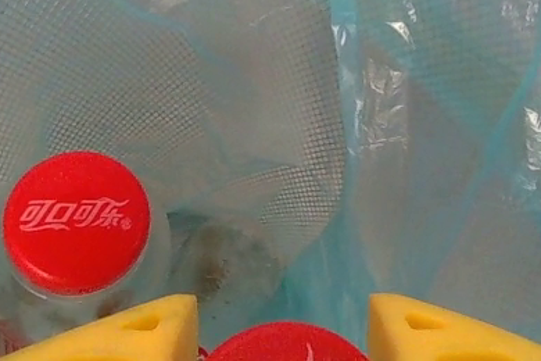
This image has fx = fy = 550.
Quick check: the red cap located at column 76, row 214 wider than 5 cm?
Answer:
no
How far away from the viewer does the red cap located at column 76, row 214 sit (centimetres)? A rough figure will do. Answer in a sentence.
Answer:
The image puts the red cap located at column 76, row 214 at a depth of 11 cm.
